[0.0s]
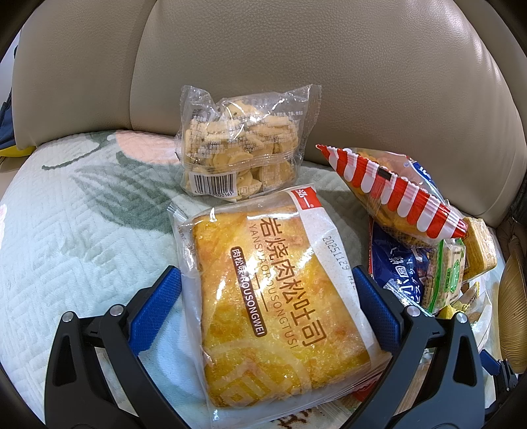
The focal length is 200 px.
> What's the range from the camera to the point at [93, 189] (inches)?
4.5
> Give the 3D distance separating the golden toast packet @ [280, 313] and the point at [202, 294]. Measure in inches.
1.4
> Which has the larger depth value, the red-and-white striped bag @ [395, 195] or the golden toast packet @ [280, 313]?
red-and-white striped bag
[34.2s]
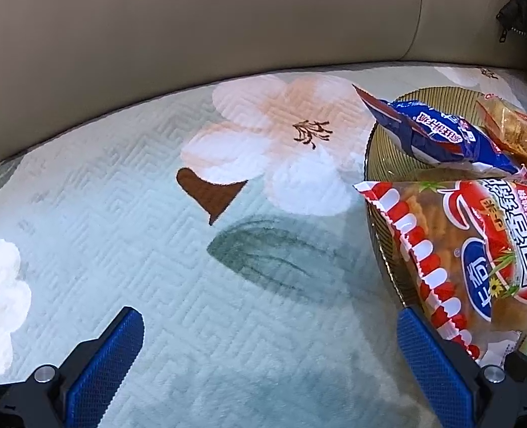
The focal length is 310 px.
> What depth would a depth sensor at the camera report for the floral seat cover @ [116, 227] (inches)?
9.7
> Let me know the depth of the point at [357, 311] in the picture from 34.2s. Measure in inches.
7.7
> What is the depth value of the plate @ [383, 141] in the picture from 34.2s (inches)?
7.3
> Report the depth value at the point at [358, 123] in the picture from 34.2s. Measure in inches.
12.3
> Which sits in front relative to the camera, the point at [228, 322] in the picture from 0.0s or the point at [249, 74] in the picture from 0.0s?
point at [228, 322] in the picture from 0.0s
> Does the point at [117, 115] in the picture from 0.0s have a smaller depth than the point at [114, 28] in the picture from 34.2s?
Yes
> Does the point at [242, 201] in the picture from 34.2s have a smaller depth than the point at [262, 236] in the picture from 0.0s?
No
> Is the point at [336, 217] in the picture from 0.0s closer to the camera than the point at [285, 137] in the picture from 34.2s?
Yes
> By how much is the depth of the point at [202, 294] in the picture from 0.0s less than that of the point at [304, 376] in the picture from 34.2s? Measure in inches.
3.4
